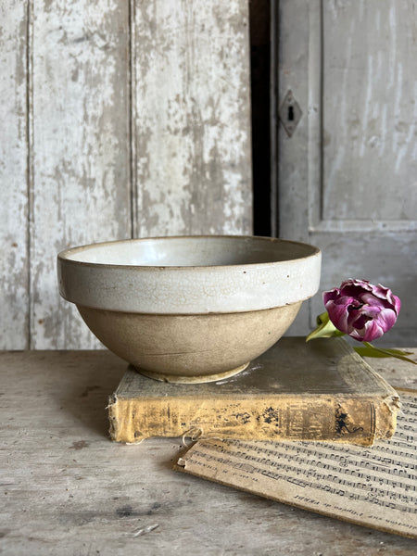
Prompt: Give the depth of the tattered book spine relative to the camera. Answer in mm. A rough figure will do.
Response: 658 mm

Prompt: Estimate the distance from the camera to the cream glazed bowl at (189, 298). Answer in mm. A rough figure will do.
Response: 623 mm

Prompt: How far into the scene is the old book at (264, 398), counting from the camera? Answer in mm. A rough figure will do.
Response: 661 mm

